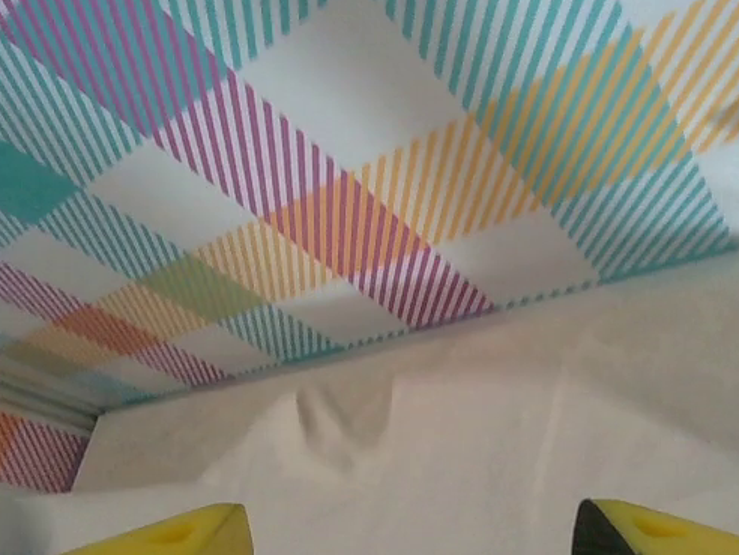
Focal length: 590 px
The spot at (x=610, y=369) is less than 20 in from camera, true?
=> yep
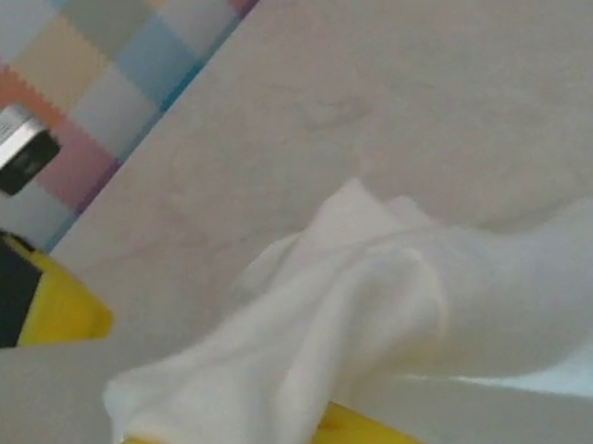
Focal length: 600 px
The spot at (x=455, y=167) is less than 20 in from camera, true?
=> yep
